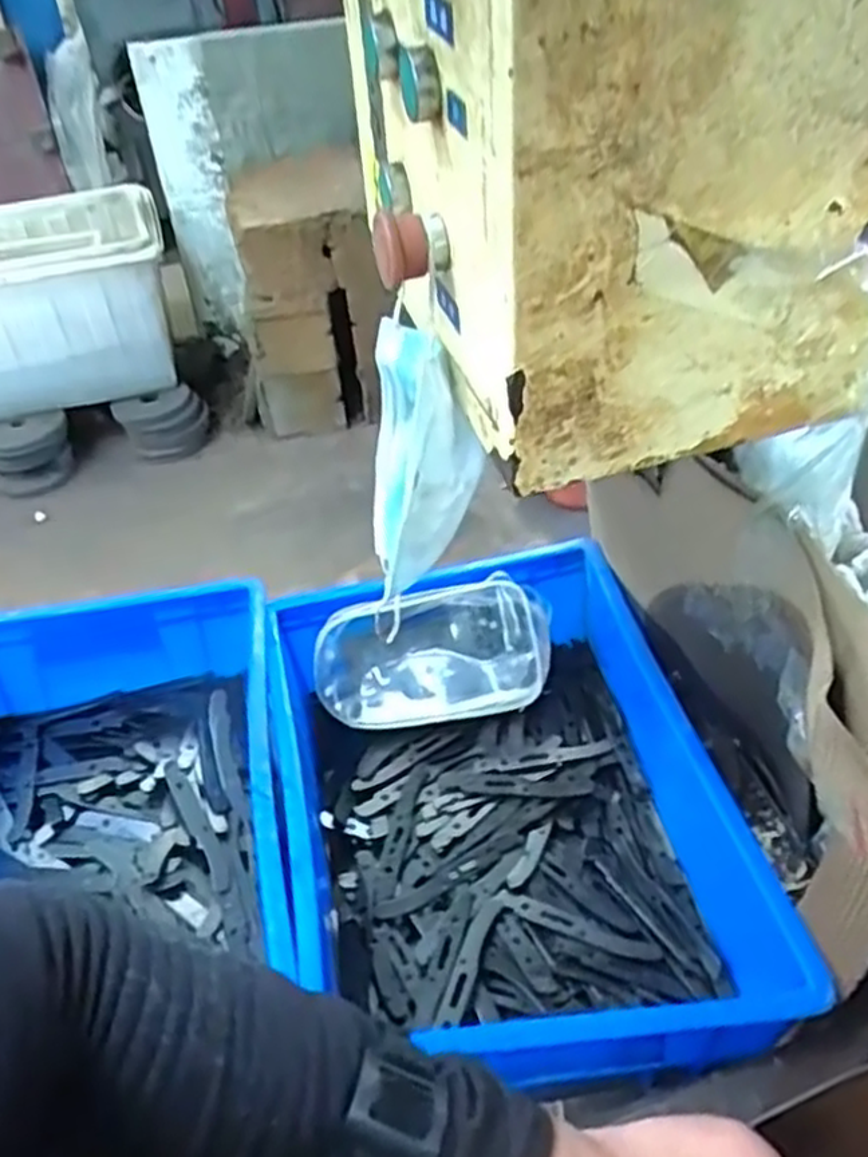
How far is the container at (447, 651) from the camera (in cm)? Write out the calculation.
Edges: (315, 681), (550, 632)
Physical size ≈ 20.9 cm
Size in the image = sqrt((550 - 315)^2 + (681 - 632)^2) = 240 px
Focal length ≈ 890 px
Depth = focal length * physical size / size in the image = 890 * 20.9 / 240 = 77.5 cm
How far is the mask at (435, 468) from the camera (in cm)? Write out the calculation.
Edges: (401, 290), (395, 637)
Physical size ≈ 20.4 cm
Size in the image = sqrt((401 - 395)^2 + (637 - 290)^2) = 347 px
Depth = focal length * physical size / size in the image = 890 * 20.4 / 347 = 52.3 cm
